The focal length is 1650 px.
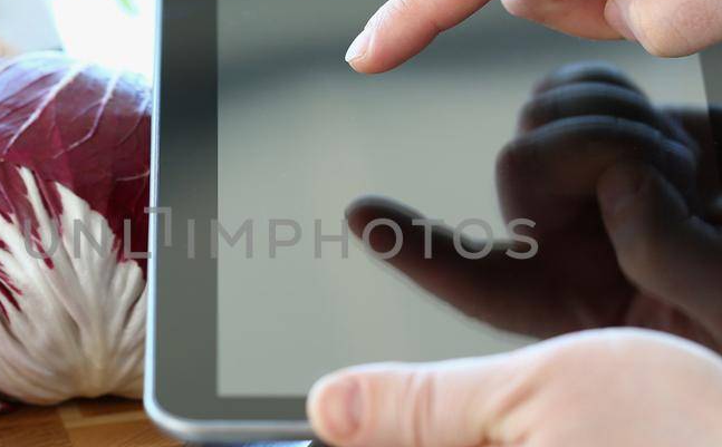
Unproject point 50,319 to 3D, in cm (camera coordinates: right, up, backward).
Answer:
(-16, -5, -84)

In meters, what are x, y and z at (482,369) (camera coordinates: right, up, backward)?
(0.04, -0.05, -0.59)

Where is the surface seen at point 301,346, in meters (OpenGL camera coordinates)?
(-0.03, -0.05, -0.71)

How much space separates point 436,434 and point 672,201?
0.83 ft

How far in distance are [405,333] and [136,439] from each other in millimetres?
186

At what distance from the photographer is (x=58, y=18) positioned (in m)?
1.66

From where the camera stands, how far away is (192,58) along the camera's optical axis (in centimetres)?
84

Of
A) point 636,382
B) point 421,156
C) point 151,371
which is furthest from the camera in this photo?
point 421,156

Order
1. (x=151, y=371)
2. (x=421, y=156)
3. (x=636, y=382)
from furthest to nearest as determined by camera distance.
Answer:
(x=421, y=156) → (x=151, y=371) → (x=636, y=382)

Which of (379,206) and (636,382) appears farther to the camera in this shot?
(379,206)

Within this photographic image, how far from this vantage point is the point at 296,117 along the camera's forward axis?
2.69ft

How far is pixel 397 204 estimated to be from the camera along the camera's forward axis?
2.60 ft

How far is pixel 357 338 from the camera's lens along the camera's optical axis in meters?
0.73

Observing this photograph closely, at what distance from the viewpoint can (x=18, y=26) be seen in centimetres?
117

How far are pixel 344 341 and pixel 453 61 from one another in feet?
0.66

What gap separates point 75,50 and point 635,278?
0.86 m

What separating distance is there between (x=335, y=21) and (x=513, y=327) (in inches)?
8.8

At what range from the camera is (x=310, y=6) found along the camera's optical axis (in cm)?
89

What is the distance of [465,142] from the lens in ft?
2.70

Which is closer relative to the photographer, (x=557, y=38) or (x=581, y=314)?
(x=581, y=314)

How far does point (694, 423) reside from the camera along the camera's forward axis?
57 cm

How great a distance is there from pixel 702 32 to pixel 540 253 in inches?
6.7
